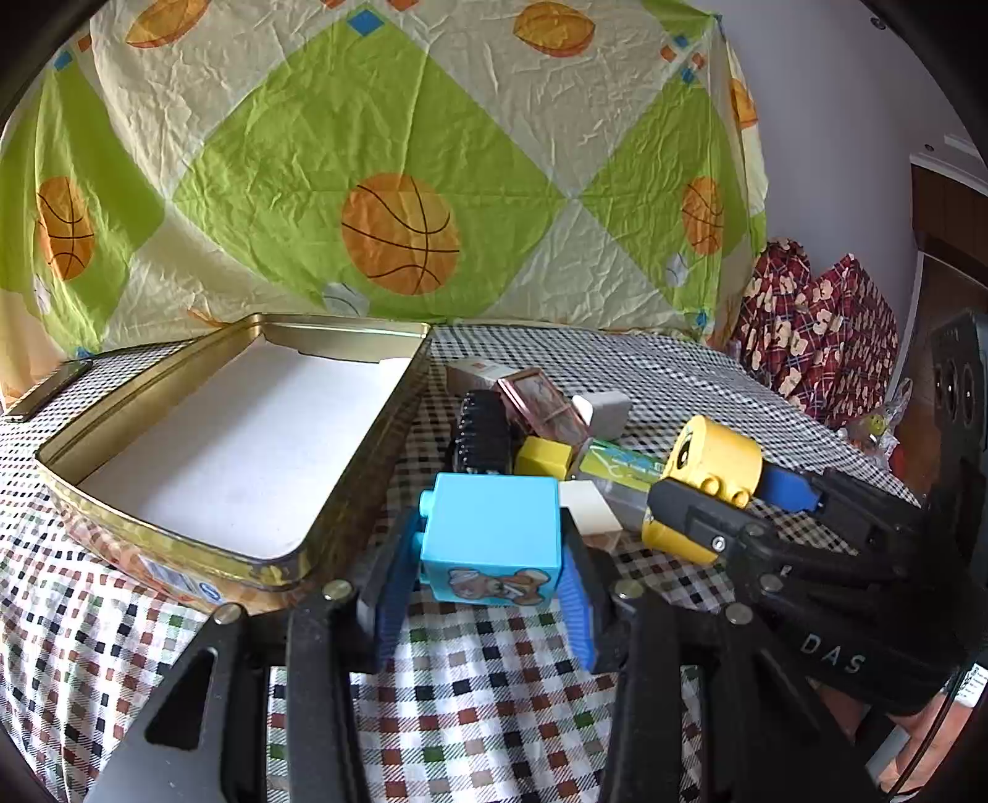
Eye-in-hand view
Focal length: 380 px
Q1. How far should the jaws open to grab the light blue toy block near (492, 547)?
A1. Approximately 3.8 centimetres

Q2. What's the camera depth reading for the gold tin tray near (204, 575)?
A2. Approximately 9.5 centimetres

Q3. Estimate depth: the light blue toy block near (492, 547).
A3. Approximately 9.7 centimetres

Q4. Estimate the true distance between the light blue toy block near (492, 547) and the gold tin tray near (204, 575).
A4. Approximately 9.9 centimetres

